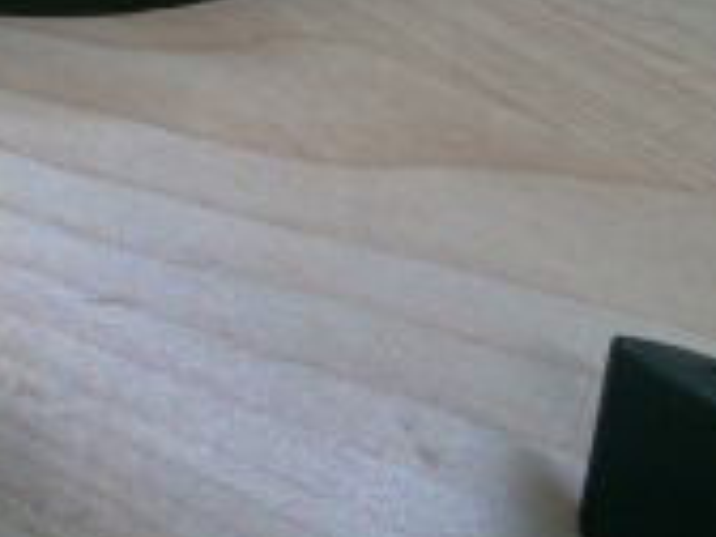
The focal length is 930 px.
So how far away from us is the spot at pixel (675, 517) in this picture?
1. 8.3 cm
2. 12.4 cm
1

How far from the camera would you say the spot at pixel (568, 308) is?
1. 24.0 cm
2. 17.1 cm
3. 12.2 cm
3

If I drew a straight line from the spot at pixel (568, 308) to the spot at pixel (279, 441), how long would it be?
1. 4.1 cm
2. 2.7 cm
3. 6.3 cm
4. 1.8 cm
1

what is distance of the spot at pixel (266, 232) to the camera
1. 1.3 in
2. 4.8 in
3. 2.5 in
2

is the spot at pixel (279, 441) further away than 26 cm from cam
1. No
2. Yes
1

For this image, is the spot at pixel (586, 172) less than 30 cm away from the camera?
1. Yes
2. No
1

